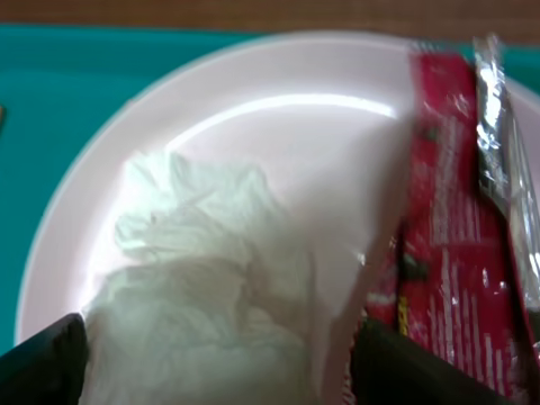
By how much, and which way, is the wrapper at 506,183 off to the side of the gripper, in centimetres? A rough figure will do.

7 cm right

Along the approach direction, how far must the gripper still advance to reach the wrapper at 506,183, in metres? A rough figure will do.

~0.01 m

